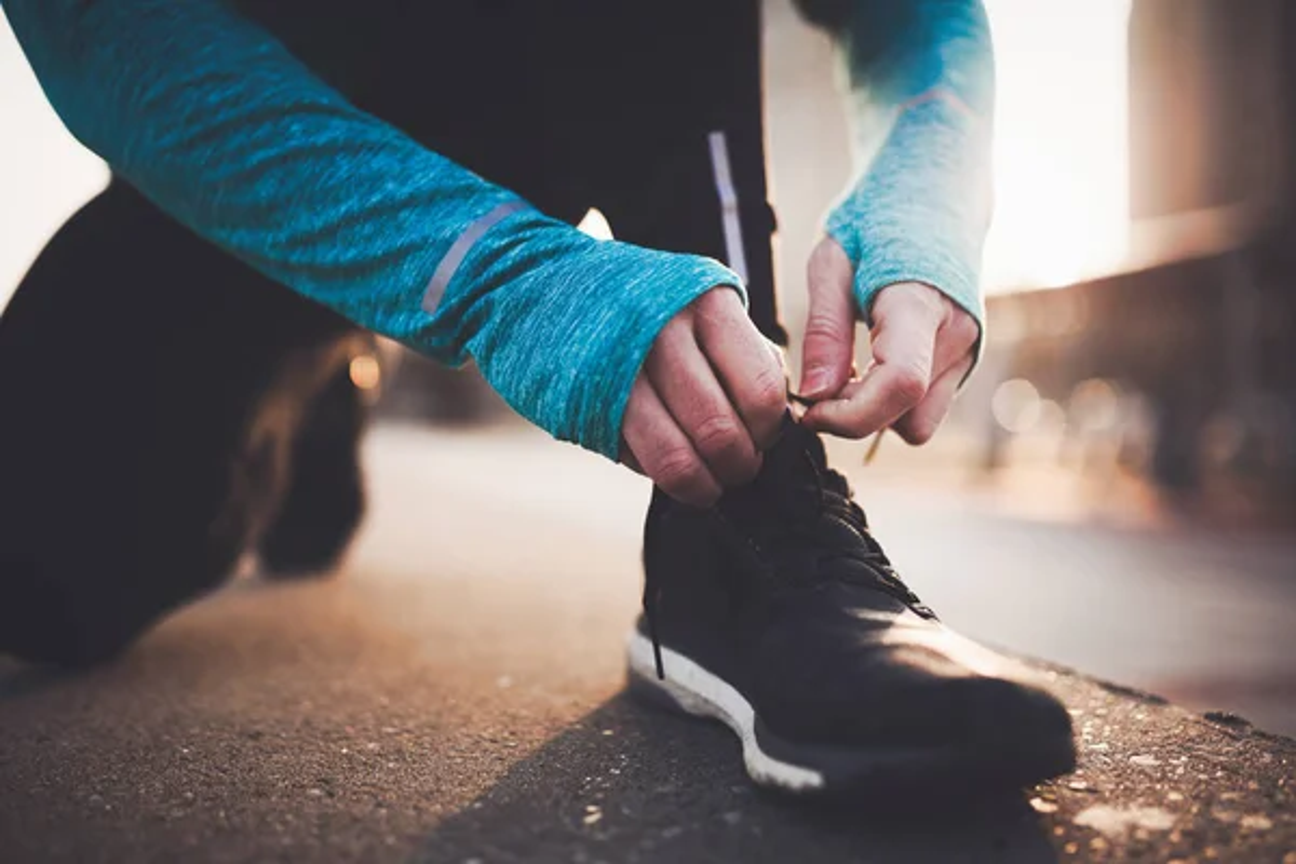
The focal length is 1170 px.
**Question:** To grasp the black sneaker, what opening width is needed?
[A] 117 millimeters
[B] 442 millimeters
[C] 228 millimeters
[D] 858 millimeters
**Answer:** [A]

